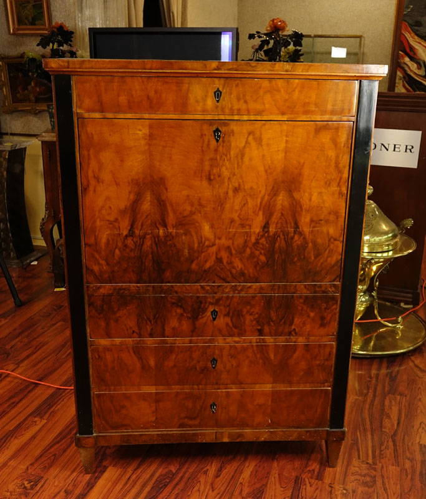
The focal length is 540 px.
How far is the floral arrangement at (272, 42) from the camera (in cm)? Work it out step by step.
Edges: (247, 38), (303, 38)
Actual size ≈ 36.2 cm
Size in pixels = 303 - 247 = 56 px
Depth = focal length × actual size / size in pixels = 540 × 36.2 / 56 = 349.1 cm
